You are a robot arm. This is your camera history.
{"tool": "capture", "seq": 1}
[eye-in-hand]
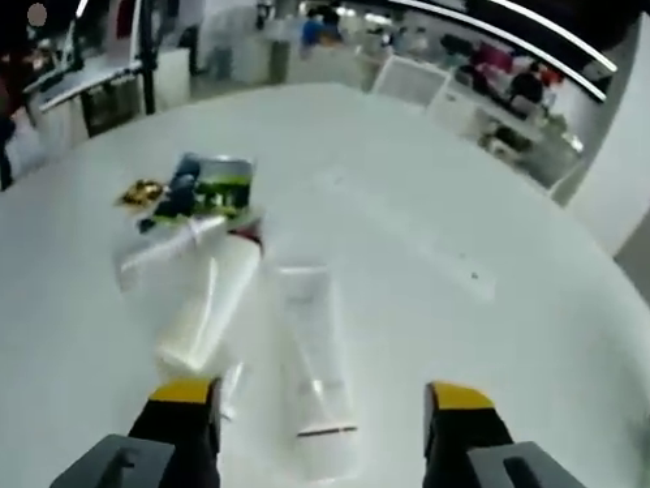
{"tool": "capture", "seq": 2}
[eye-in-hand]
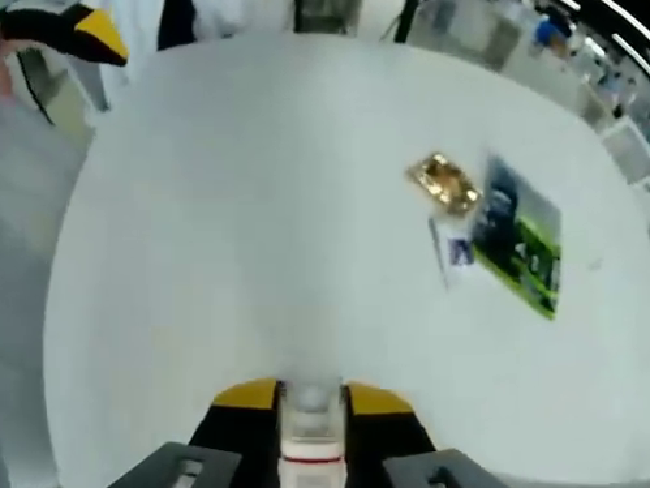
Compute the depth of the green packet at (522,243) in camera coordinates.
I'd estimate 0.217 m.

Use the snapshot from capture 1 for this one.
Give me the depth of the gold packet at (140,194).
It's 0.307 m away.

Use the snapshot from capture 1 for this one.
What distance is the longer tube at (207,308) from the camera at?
0.182 m.

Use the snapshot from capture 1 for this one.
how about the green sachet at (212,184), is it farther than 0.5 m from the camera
no

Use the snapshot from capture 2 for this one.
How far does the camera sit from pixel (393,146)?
Pixel (393,146) sits about 0.248 m away.

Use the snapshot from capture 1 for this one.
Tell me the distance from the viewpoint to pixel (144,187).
0.319 m.

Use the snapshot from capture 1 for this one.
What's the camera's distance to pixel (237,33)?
Around 2.771 m.

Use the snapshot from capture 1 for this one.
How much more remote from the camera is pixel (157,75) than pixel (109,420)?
1.254 m behind.

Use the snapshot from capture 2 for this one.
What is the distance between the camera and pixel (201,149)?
The depth is 0.218 m.

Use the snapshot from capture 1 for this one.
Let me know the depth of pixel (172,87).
Depth: 1.529 m.

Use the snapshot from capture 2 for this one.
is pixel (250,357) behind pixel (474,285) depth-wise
no

